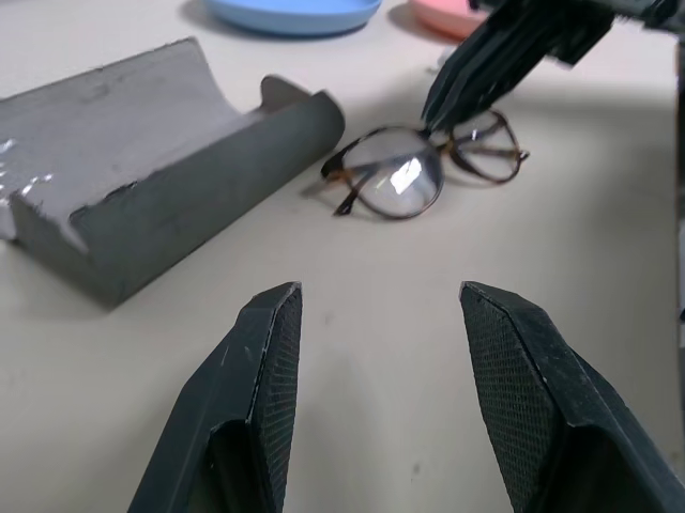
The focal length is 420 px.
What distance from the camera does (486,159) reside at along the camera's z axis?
244 millimetres

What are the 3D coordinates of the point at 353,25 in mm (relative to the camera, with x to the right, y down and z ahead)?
(10, -226, 402)

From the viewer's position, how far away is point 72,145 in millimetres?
207

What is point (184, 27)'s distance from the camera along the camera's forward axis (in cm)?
39.1

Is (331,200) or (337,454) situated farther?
(331,200)

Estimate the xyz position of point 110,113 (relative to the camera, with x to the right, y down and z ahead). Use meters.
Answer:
(-0.122, -0.076, 0.218)

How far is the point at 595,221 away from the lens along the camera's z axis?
211 mm

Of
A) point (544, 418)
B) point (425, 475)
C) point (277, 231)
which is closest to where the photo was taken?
point (544, 418)

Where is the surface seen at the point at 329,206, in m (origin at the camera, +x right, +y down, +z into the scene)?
(-0.007, -0.025, 0.206)

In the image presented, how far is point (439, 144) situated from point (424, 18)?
0.25m

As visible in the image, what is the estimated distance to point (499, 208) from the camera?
212mm

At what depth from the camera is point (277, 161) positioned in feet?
0.66

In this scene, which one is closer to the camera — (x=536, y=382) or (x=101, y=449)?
(x=536, y=382)

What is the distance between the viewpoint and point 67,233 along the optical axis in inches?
5.23

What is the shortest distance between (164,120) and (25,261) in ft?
0.36

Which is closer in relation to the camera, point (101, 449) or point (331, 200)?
point (101, 449)

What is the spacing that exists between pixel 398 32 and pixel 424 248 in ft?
1.06

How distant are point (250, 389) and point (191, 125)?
22.4cm

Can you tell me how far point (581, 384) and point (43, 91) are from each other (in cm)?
24.1

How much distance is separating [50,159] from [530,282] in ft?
0.76

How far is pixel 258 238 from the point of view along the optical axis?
18.9 centimetres

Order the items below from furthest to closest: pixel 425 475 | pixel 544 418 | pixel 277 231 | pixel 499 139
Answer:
1. pixel 499 139
2. pixel 277 231
3. pixel 425 475
4. pixel 544 418

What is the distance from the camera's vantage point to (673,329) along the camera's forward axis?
0.16m
